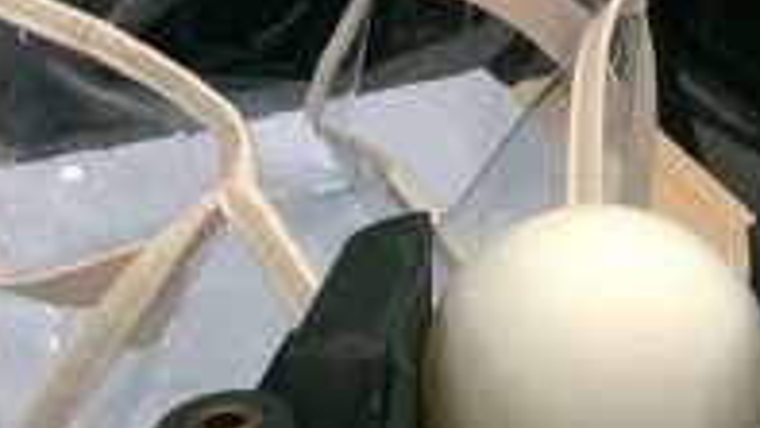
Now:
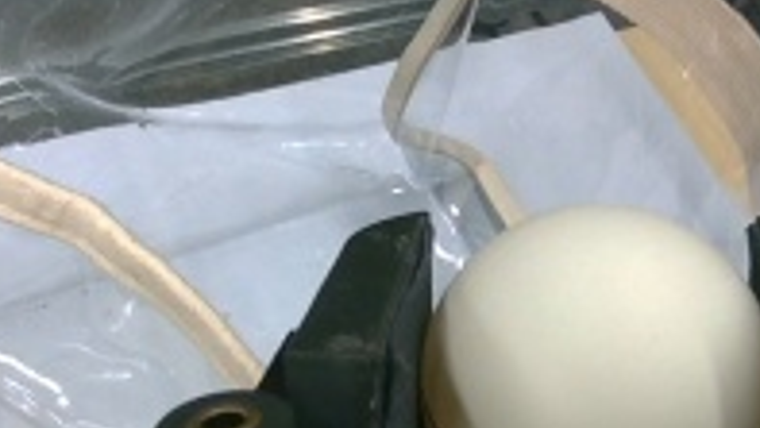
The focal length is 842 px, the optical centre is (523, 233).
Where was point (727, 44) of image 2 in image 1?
[552, 9]
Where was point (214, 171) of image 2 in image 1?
[169, 183]
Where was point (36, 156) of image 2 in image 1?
[18, 177]
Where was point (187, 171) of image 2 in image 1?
[146, 184]
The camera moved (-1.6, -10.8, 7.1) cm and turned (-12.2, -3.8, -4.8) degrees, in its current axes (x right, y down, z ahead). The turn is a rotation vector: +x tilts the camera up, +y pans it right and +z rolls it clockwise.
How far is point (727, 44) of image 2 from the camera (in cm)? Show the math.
Match in image 1: (552, 9)
Lens distortion: small
Corrected for the turn = (552, 9) rotated by (12.2, 3.8, 4.8) degrees = (642, -193)
Disparity in y = -193 - 44 = -237 px
Pixels from centre = -193 - 233 = -426 px
Depth = (focal length * move down - pixels from centre * move ahead) / disparity = (842 * (-10.8) - (-426) * 7.1) / (-237) = (-9093.6 - (-3024.6)) / (-237) = -6069 / (-237) = 25.6 cm
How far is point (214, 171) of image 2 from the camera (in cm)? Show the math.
Match in image 1: (169, 183)
Lens distortion: small
Corrected for the turn = (169, 183) rotated by (12.2, 3.8, 4.8) degrees = (234, -26)
Disparity in y = -26 - 171 = -197 px
Pixels from centre = -26 - 233 = -259 px
Depth = (focal length * move down - pixels from centre * move ahead) / disparity = (842 * (-10.8) - (-259) * 7.1) / (-197) = (-9093.6 - (-1838.9)) / (-197) = -7254.7 / (-197) = 36.8 cm
